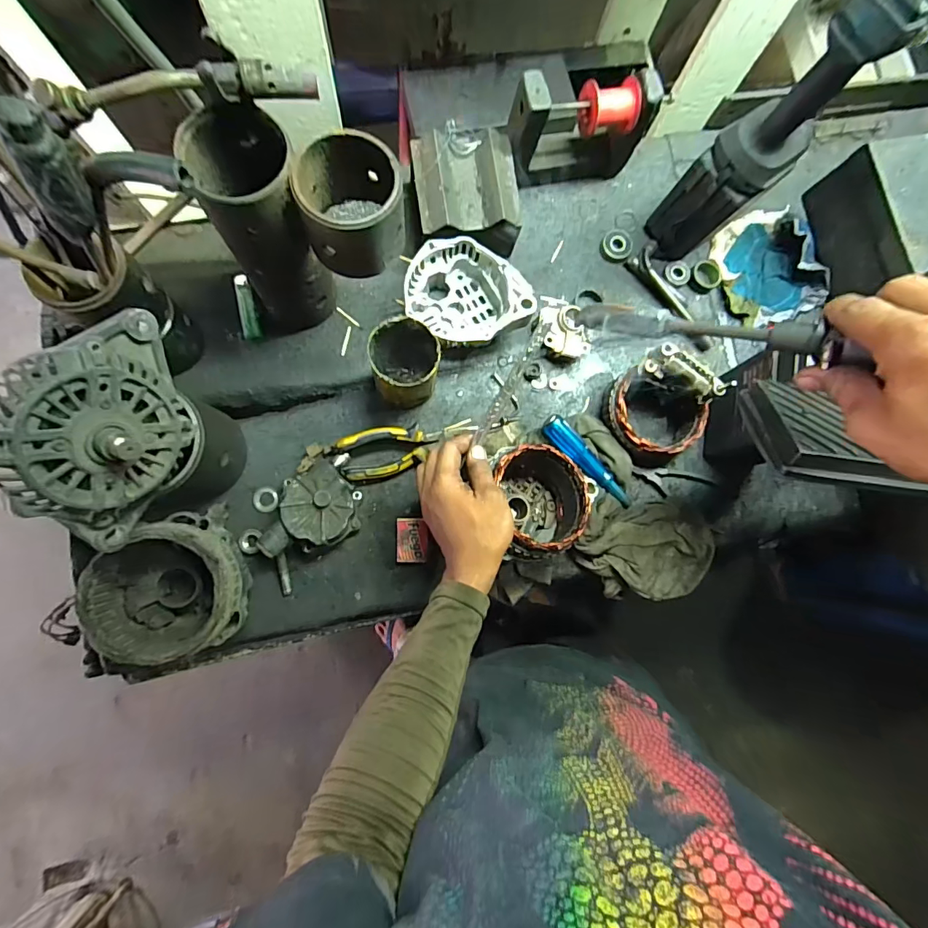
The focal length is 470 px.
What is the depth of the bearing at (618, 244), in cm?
63.2
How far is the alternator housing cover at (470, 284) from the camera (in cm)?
57.2
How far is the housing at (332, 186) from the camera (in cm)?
41.0
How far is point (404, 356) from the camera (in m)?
0.499
